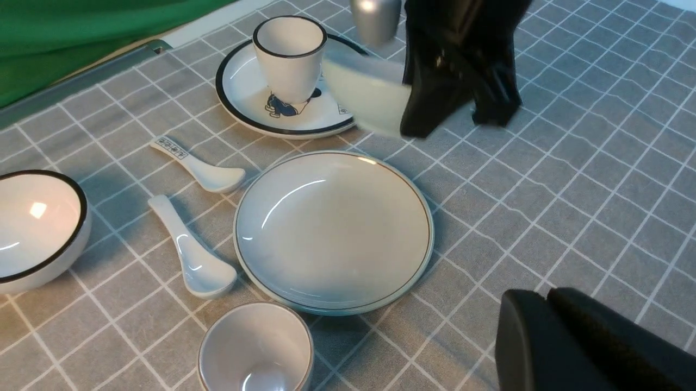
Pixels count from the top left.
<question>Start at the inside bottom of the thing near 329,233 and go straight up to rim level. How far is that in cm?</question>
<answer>1.4 centimetres.</answer>
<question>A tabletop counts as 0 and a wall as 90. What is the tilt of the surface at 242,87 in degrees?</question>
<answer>19 degrees.</answer>
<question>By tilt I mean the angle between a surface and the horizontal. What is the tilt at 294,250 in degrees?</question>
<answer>3 degrees.</answer>
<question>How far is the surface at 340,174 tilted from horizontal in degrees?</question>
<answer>21 degrees.</answer>
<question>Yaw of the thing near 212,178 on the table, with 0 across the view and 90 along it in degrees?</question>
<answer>30 degrees.</answer>
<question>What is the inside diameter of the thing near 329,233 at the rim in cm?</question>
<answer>16.6 centimetres.</answer>
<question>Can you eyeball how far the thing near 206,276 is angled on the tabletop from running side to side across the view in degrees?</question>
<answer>46 degrees.</answer>
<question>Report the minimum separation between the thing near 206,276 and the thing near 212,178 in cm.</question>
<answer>3.3 centimetres.</answer>
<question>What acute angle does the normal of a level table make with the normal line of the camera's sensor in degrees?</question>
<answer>38 degrees.</answer>
